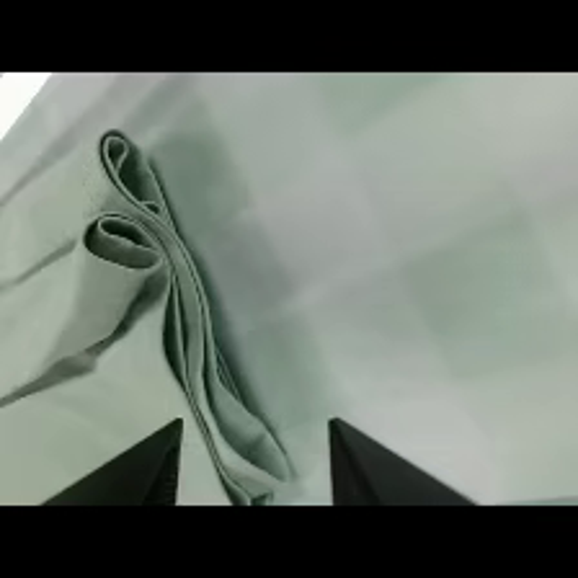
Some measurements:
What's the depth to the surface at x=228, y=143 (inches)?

8.7 in

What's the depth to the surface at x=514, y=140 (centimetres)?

16.6 cm

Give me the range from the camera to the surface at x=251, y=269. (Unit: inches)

9.2 in

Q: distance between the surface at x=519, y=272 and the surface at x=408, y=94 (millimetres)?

63 mm

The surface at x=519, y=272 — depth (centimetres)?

17.6 cm

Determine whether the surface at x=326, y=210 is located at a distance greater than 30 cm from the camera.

No

